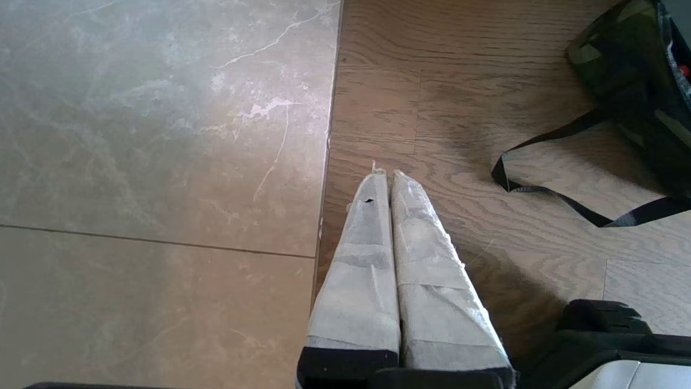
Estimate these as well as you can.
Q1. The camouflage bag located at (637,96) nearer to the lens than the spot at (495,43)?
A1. Yes.

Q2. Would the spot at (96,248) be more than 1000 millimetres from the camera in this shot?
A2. No.

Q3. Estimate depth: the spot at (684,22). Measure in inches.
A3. I'd estimate 16.8 inches.

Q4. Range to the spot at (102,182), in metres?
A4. Around 0.590 metres.

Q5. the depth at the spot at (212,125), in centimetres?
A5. 58.8 centimetres.

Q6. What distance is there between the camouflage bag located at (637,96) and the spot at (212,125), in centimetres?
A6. About 57.6 centimetres, straight-line.

